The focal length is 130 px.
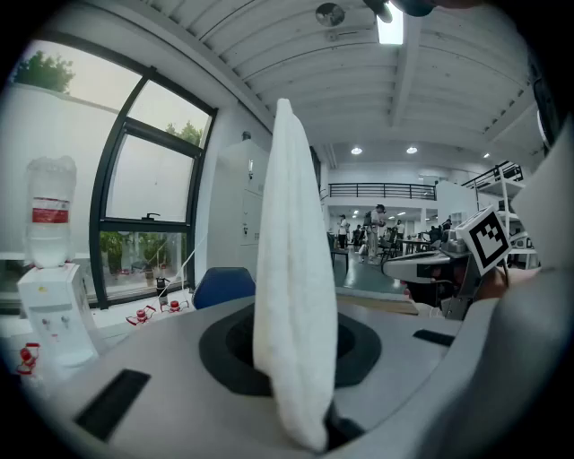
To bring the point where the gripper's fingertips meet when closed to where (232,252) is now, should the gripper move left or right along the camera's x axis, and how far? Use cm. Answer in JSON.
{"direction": "left", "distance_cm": 43.6}

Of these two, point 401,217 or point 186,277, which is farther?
point 401,217

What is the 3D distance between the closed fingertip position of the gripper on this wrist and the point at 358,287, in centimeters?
245.4

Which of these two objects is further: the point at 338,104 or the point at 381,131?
the point at 381,131

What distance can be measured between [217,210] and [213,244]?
0.321 m

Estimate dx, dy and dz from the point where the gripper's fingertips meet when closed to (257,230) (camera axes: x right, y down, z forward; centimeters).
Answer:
(-26.6, -1.3, 112.7)

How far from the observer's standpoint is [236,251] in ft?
3.366

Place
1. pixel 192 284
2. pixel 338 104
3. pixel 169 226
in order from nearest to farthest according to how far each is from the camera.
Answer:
pixel 169 226 < pixel 192 284 < pixel 338 104

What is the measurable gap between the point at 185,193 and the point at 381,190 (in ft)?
22.177

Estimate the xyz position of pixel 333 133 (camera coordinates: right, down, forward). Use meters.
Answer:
(0.827, -1.629, 2.013)

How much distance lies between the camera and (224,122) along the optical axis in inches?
48.85

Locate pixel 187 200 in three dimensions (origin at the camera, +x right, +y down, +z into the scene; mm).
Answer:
(-1056, -283, 1266)

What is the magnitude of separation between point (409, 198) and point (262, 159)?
6665 millimetres

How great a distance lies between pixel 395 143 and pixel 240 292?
6644 millimetres

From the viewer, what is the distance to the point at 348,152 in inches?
208.95

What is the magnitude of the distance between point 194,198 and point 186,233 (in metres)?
0.398

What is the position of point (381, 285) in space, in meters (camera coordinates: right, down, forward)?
(1.730, 1.069, 2.028)

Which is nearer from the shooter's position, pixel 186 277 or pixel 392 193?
pixel 186 277

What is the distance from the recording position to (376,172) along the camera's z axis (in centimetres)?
527.9

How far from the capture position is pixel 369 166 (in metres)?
5.419

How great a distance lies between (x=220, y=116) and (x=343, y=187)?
5784 mm

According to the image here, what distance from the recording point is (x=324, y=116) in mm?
1750

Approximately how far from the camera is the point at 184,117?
104.9 cm

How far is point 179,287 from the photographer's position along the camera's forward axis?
46.91 inches

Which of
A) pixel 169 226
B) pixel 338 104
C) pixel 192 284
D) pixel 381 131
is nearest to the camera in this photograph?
pixel 169 226

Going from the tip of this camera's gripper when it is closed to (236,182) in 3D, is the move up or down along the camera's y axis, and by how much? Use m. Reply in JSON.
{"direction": "up", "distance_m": 0.419}

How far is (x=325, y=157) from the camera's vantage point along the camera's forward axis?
5741 millimetres
